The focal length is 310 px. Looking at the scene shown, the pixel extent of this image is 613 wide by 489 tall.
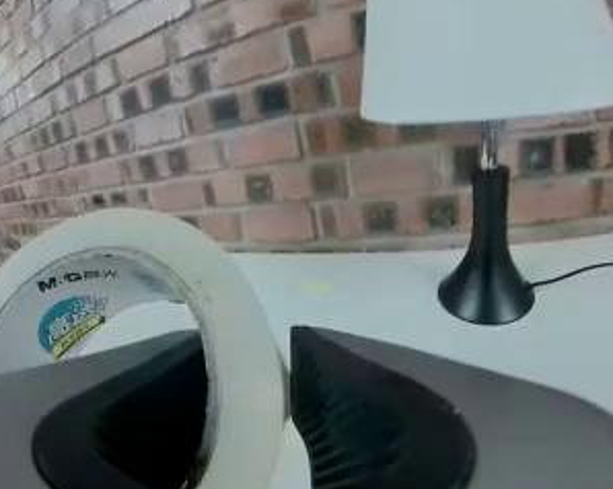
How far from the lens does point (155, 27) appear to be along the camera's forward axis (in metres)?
0.355

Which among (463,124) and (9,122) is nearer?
(463,124)

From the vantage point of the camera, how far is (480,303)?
0.283 m

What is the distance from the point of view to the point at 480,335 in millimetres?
269

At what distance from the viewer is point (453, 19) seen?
0.141m

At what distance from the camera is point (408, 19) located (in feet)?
0.526

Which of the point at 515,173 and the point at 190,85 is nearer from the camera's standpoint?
the point at 515,173

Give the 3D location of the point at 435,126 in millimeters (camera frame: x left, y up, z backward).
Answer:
(-153, 131, -337)

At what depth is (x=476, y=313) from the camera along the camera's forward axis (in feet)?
0.930

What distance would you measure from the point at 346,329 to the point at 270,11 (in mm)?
379

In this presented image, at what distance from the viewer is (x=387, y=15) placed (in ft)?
0.569

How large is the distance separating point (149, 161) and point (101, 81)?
0.584 ft

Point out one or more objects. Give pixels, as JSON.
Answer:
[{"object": "roll", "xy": [212, 340]}]

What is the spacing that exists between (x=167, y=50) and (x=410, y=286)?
46.2 centimetres

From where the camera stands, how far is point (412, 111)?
0.174 m

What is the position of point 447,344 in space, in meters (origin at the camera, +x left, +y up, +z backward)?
(-0.124, -0.090, -0.271)

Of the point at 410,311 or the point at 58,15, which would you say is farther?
the point at 58,15

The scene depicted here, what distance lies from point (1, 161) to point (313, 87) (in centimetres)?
96.9
